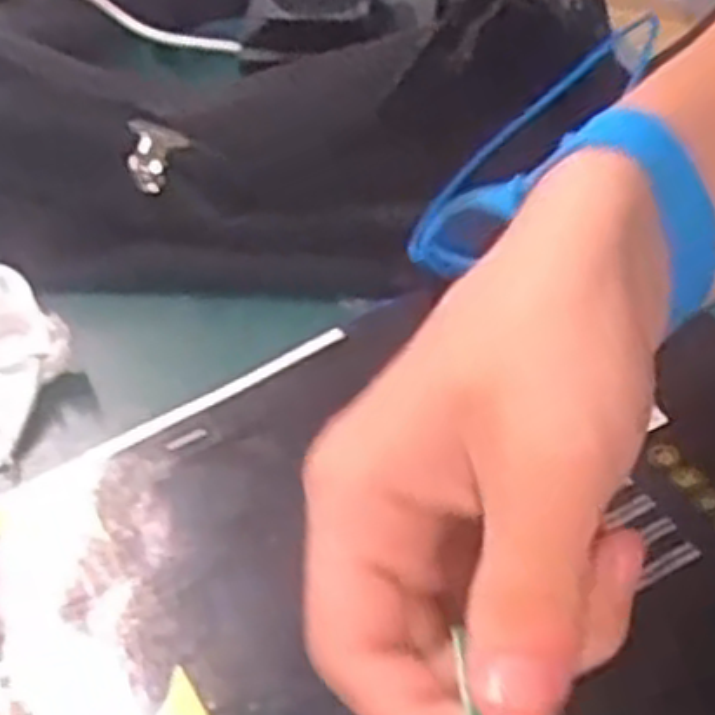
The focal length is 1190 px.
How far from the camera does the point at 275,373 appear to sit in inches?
16.01

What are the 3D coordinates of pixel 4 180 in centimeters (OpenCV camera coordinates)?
(-12.8, -6.4, 43.7)

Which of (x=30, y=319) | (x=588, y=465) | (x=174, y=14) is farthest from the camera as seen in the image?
(x=174, y=14)

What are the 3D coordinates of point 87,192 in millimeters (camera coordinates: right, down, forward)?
(-97, -58, 434)

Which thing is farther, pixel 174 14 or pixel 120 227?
pixel 174 14

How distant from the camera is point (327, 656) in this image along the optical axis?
0.232 m

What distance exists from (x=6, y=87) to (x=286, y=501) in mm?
181

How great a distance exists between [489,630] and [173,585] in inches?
6.08

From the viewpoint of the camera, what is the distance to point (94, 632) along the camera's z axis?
13.39 inches

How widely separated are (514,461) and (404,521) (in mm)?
27

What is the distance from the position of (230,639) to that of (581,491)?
148mm

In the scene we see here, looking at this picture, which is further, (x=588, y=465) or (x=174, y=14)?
(x=174, y=14)

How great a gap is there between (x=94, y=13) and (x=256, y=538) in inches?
9.74

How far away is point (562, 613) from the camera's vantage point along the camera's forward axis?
220 mm

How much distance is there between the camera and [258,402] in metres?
0.398

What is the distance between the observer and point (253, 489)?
0.373 metres

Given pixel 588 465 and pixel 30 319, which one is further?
pixel 30 319

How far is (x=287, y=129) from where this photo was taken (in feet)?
1.397

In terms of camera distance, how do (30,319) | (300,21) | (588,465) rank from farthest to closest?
(300,21) → (30,319) → (588,465)

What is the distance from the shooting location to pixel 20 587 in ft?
1.154

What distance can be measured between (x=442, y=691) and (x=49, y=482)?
0.634 feet

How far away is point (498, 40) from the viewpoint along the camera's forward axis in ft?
1.421

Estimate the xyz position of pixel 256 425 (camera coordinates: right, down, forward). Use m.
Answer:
(-0.033, 0.023, 0.392)
